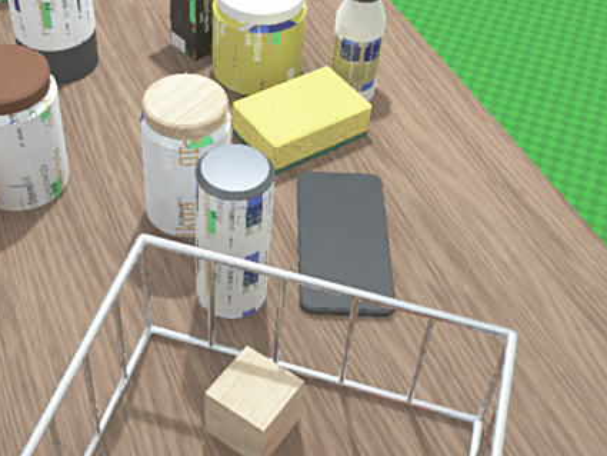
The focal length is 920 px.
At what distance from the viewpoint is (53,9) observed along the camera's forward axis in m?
0.798

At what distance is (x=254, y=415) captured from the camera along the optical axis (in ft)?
1.910

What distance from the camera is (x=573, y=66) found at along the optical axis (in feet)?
7.077

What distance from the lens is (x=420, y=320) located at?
0.701m

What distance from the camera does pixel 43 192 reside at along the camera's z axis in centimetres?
73.6

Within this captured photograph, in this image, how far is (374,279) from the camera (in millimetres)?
714

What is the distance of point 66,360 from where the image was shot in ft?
2.137

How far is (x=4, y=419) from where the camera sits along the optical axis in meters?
0.616

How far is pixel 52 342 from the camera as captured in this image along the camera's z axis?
661 millimetres
